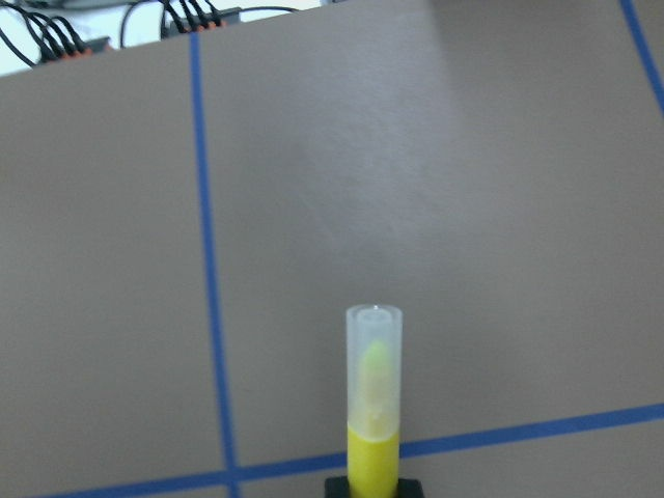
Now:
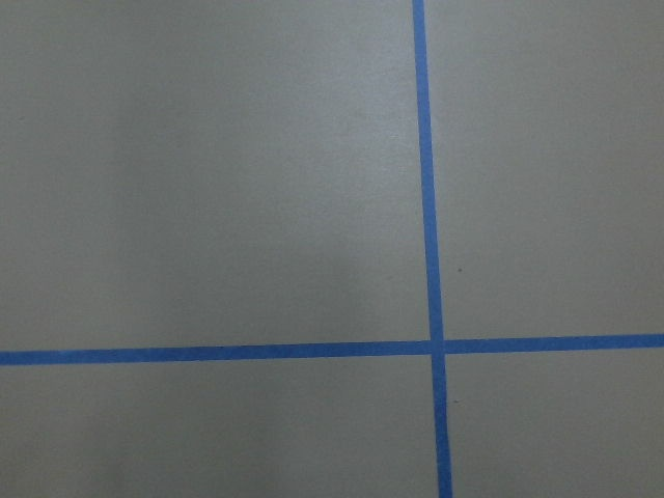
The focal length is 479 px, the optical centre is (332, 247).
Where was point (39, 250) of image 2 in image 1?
out of view
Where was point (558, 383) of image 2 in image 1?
out of view
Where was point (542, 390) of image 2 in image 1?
out of view
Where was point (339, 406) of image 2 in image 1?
out of view
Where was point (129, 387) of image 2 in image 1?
out of view
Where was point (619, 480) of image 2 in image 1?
out of view
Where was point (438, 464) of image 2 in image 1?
out of view
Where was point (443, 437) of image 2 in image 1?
out of view
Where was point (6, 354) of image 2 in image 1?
out of view
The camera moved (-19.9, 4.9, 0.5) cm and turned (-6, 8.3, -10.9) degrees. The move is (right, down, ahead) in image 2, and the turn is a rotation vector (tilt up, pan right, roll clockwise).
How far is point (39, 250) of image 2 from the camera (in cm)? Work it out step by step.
Same point in image 1: out of view, so can't triangulate
Depth ~ 36.0 cm
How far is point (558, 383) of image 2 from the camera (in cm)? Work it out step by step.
Same point in image 1: out of view, so can't triangulate
Depth ~ 35.2 cm
